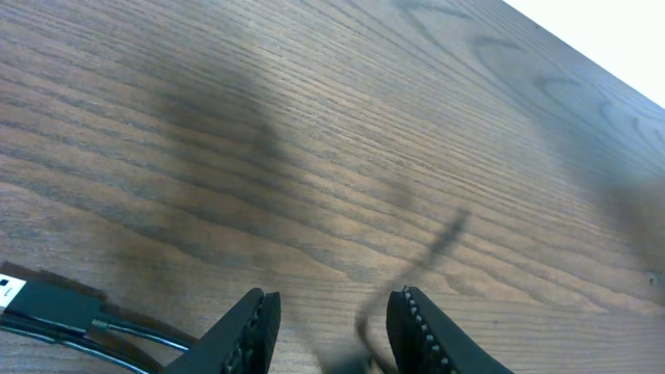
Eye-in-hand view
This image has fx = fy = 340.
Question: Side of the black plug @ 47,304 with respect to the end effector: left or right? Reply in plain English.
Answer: That's left.

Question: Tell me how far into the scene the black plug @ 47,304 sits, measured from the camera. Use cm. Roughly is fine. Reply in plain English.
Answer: Approximately 13cm.

